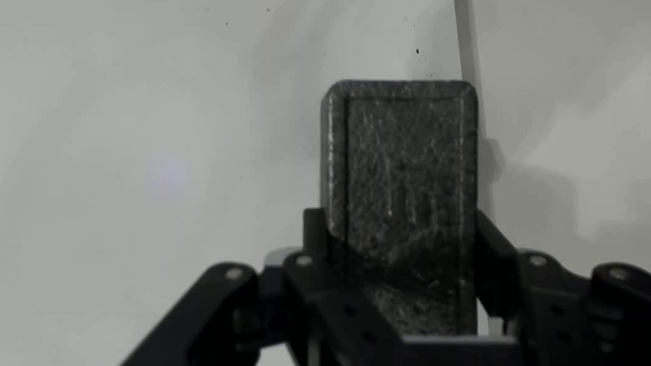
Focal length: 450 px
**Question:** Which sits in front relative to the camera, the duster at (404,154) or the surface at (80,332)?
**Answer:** The closer one is the duster at (404,154).

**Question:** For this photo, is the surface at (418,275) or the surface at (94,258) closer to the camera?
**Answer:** The surface at (418,275) is nearer.

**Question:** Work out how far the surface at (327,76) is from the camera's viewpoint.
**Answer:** It's roughly 10.3 inches from the lens.

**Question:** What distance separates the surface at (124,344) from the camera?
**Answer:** About 7.9 inches.

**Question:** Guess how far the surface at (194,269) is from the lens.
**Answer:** Somewhere near 8.6 inches.

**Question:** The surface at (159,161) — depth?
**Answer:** Around 8.3 inches.

